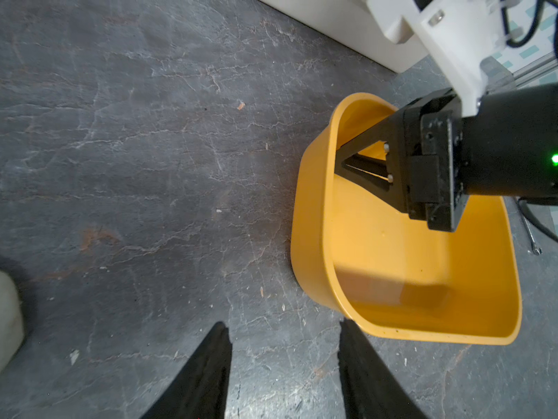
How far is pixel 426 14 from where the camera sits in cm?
12.2

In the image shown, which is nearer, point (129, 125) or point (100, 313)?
point (100, 313)

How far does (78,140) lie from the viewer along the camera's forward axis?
145 millimetres

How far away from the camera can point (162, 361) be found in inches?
5.64

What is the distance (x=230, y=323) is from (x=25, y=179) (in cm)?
14.4

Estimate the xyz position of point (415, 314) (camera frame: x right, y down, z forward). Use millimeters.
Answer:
(138, 99, 238)

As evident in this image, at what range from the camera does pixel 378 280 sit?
23.2 centimetres

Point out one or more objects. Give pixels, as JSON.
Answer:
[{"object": "storage box", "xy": [311, 224]}]

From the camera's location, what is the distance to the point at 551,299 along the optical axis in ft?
1.389

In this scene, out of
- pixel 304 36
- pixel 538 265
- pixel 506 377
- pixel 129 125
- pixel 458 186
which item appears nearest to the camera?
pixel 458 186

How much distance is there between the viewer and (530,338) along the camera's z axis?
356mm

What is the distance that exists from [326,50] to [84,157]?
10.21 inches

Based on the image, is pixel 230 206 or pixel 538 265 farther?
pixel 538 265

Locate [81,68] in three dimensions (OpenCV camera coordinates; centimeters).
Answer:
(-13.0, -8.7, 15.2)

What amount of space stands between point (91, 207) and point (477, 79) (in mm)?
232

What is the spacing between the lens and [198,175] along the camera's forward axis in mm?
175

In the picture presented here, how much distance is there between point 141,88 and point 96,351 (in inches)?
6.26

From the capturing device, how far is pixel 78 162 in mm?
142
